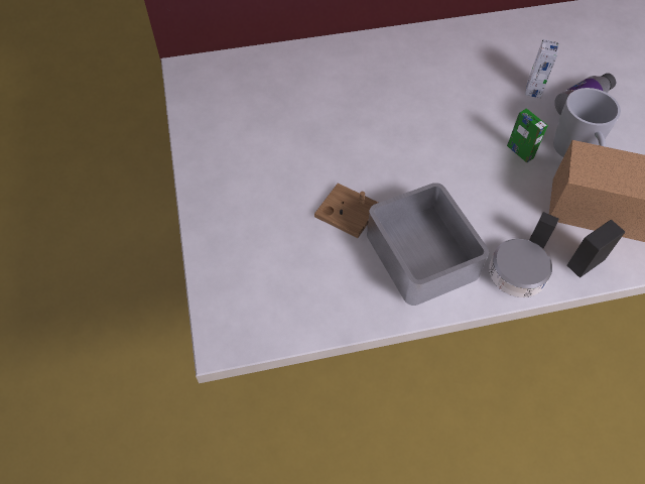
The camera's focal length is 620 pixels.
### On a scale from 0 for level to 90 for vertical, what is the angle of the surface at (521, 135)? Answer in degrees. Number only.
90

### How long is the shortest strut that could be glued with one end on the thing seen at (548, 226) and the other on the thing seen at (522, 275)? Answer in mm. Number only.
13

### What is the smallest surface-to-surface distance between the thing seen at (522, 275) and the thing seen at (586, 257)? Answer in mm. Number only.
36

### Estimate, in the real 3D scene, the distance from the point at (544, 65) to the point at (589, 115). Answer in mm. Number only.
115

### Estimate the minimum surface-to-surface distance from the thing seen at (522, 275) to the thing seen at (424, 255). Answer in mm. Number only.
13

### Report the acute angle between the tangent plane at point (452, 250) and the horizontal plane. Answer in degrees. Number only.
0

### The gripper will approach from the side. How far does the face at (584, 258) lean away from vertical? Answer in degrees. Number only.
0

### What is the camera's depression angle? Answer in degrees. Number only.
57

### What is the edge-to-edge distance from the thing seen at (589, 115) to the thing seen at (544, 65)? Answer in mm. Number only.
79

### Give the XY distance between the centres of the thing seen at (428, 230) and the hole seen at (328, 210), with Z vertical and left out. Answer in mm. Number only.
161

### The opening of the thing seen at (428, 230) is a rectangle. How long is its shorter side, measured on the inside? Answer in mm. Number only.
112

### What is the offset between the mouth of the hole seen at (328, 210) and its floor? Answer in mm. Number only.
8

